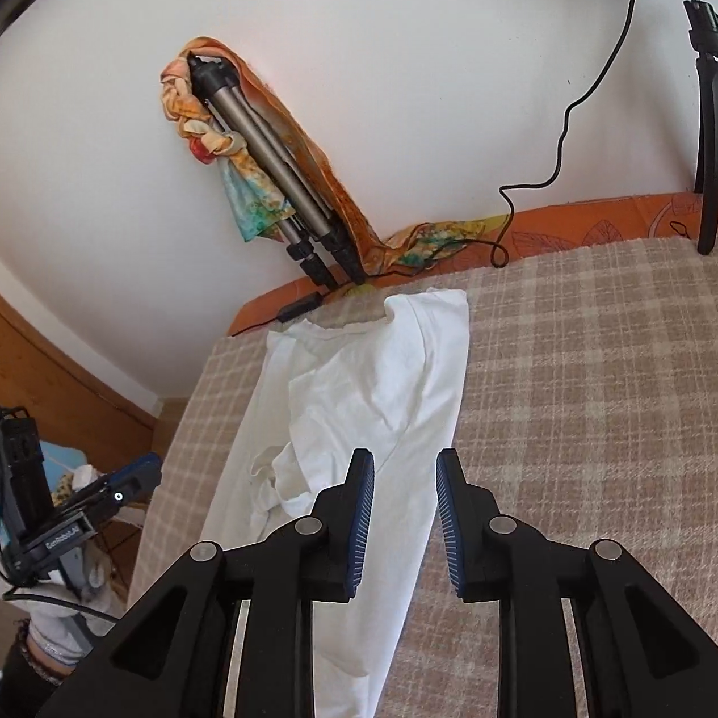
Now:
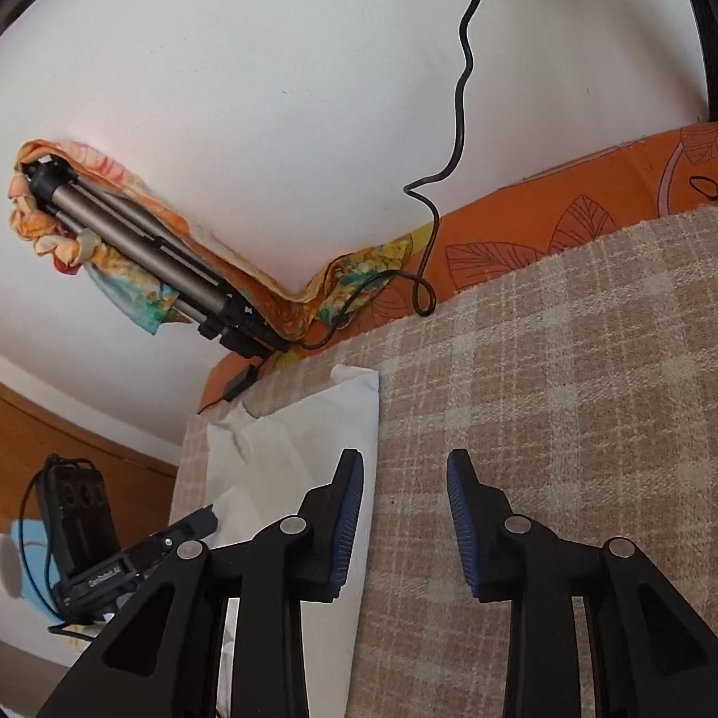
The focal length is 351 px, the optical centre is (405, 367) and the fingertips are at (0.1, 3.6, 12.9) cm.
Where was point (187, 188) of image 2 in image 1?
[332, 131]
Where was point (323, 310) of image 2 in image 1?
[409, 255]
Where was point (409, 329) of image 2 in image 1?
[488, 273]
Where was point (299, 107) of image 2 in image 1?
[447, 113]
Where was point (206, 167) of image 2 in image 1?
[355, 123]
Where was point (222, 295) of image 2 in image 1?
[329, 224]
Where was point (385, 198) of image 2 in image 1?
[474, 192]
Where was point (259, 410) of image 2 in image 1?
[331, 322]
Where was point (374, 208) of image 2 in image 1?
[464, 196]
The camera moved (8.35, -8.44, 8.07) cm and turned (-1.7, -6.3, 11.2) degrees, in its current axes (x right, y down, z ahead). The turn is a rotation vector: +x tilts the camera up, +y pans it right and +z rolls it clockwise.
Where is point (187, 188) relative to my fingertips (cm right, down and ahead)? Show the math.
Match in image 1: (332, 131)
Lens distortion: too large to triangulate
Depth ≈ 21.0 cm
Right of the camera ≈ -17.2 cm
Down from the camera ≈ -14.1 cm
Offset = (right, down, depth) − fingertips = (-17.2, -14.1, 21.0) − (0.1, 3.6, 12.9) = (-17.3, -17.7, 8.1) cm
Between the fingers? no
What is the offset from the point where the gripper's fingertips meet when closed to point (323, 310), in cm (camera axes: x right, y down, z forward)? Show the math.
Match in image 1: (409, 255)
Lens distortion: small
With the camera's turn undone = (409, 255) rotated by (1.7, 6.3, -11.2) degrees = (425, 241)
Shift in x = 425 − 323 = 102 px
Pixels from centre = 425 − 405 = 20 px
Depth = (focal length × move right − pixels from centre × move ahead) ÷ shift = (351 × 8.35 − 20 × 8.07) ÷ 102 = (2930.85 − 161.4) ÷ 102 = 2769.45 ÷ 102 = 27.2 cm
Right of the camera ≈ -6.6 cm
Down from the camera ≈ -4.5 cm
Offset = (right, down, depth) − fingertips = (-6.6, -4.5, 27.2) − (0.1, 3.6, 12.9) = (-6.7, -8.1, 14.3) cm
Between the fingers? no
